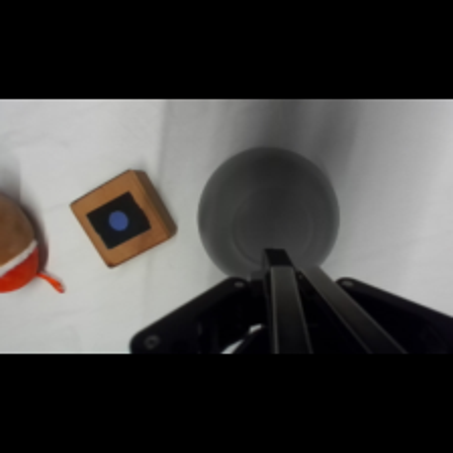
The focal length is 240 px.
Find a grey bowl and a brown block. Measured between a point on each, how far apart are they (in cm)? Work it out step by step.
Grey bowl: at (261, 199), depth ~ 25.0 cm
Brown block: at (110, 215), depth ~ 28.5 cm
Difference across the image ~ 17.2 cm
Depth difference = 28.5 - 25.0 = 3.5 cm
Total distance = sqrt(difference across the image**2 + depth difference**2) = sqrt(17.2**2 + 3.5**2) = 17.6 cm
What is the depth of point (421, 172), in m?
0.298
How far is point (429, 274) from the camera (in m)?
0.320
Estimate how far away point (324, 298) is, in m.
0.094
